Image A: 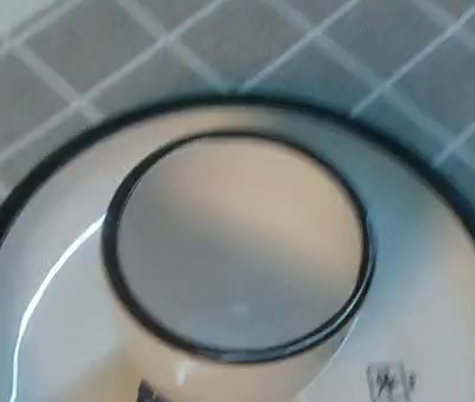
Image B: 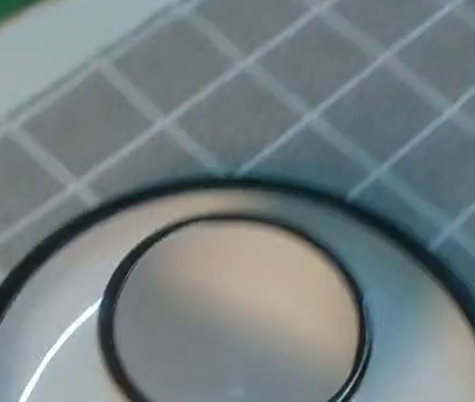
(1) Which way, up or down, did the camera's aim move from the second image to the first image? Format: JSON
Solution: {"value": "down"}
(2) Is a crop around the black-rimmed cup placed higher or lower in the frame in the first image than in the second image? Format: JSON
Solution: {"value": "higher"}
